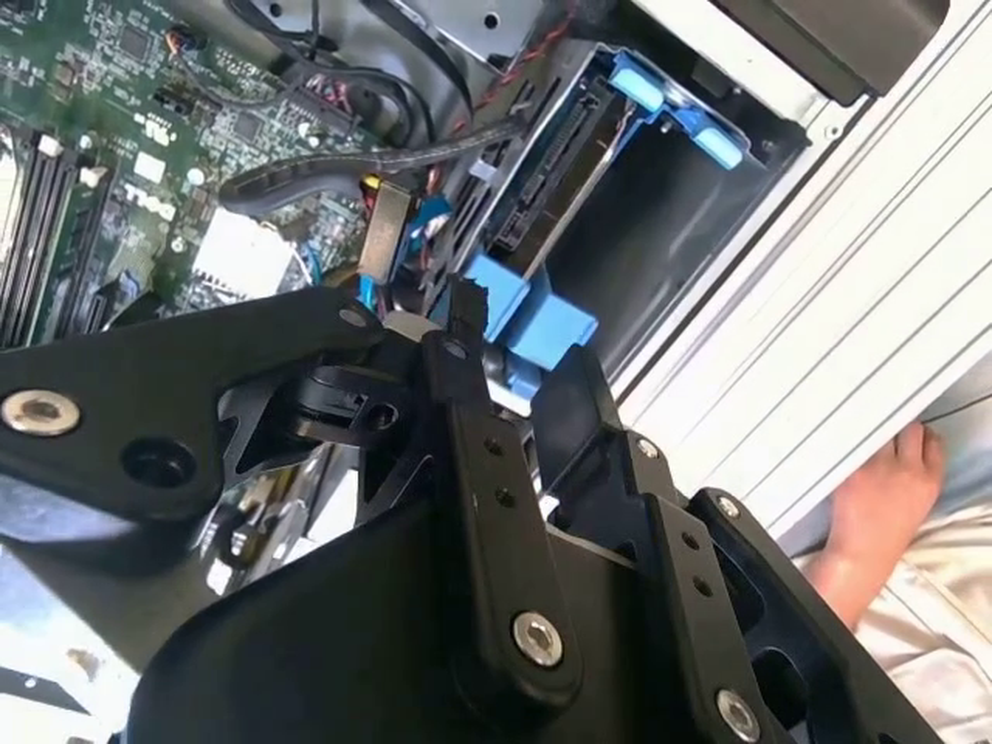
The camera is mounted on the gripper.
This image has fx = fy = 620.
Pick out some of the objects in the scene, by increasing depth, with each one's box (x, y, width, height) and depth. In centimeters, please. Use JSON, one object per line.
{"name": "black sleeved cable", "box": [219, 118, 306, 99], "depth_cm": 15.6}
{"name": "black sleeved cable", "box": [223, 0, 214, 143], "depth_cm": 29.5}
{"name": "green motherboard", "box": [0, 0, 372, 347], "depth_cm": 31.3}

